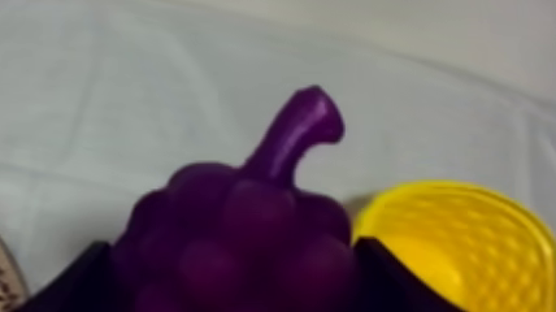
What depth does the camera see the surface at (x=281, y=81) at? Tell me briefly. Approximately 46.5 centimetres.
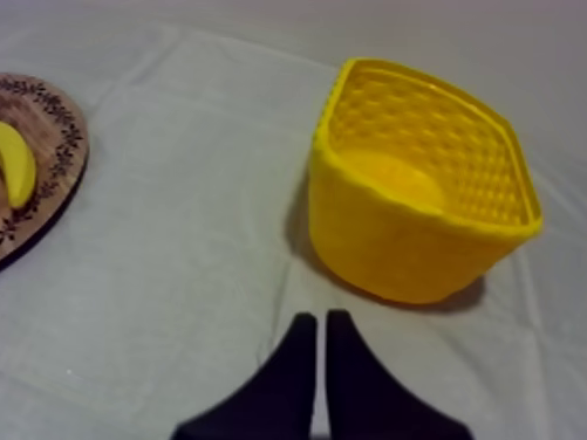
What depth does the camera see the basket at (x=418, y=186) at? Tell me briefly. Approximately 46.8 centimetres.
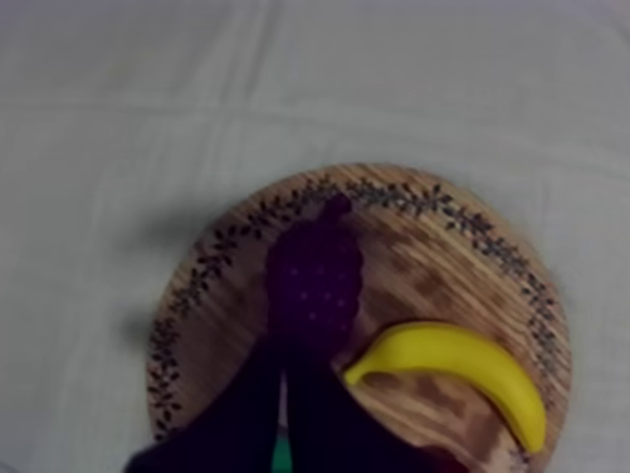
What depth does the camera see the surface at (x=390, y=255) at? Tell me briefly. Approximately 34.4 centimetres.
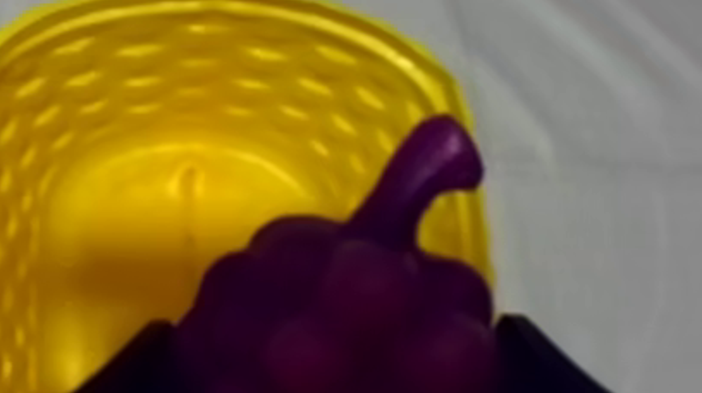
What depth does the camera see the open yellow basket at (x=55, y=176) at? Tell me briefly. Approximately 27.2 centimetres.
